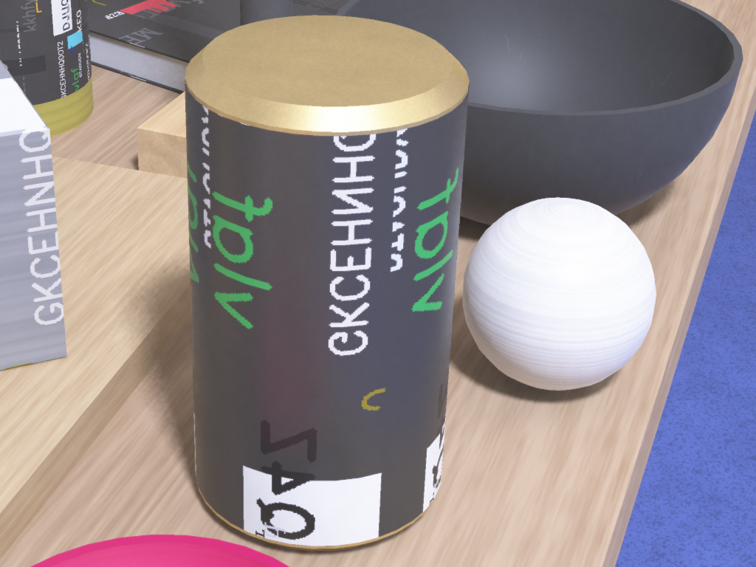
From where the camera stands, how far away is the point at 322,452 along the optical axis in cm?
36.7

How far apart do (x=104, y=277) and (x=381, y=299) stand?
0.513 ft

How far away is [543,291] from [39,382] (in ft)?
0.469

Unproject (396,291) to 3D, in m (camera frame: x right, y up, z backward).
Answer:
(0.004, -0.002, -0.351)

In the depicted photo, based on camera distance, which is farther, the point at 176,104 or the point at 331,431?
the point at 176,104

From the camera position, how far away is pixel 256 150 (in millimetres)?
331

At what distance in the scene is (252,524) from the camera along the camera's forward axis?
383mm

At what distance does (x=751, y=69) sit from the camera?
693 millimetres

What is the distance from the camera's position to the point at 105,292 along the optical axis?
47.1cm

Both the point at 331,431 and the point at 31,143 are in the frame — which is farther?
the point at 31,143

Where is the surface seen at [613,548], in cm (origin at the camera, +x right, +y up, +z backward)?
(6.4, -7.2, -41.3)

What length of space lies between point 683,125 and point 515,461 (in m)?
0.141

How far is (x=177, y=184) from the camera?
53.8 cm

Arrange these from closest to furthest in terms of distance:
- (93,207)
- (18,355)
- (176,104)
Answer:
(18,355), (93,207), (176,104)

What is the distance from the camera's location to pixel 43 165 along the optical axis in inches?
15.98

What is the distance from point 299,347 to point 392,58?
70 mm

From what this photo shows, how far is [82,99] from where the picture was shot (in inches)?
23.99
